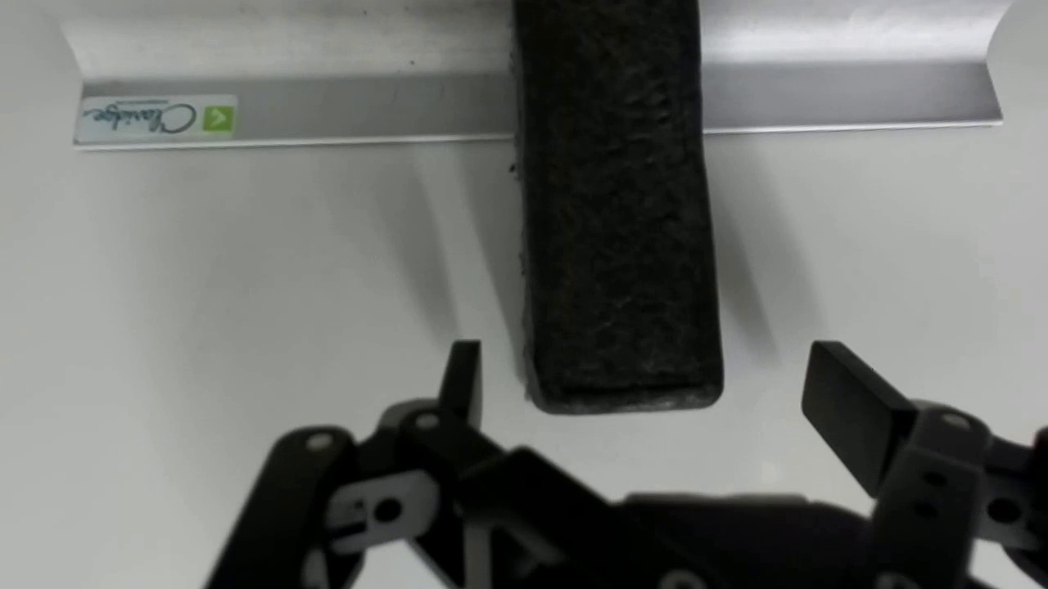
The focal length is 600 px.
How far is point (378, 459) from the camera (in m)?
0.112
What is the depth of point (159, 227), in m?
0.197
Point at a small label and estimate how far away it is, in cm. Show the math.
Position in the image: (143, 119)
Opposite edges: (77, 120), (235, 118)
Span in the image = √((235 − 77)² + (120 − 118)²) = 158 px
True span ≈ 5.4 cm
Distance = focal length × true span ÷ span in the image = 600 × 5.4 ÷ 158 = 20.5 cm
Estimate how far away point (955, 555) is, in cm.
7.5
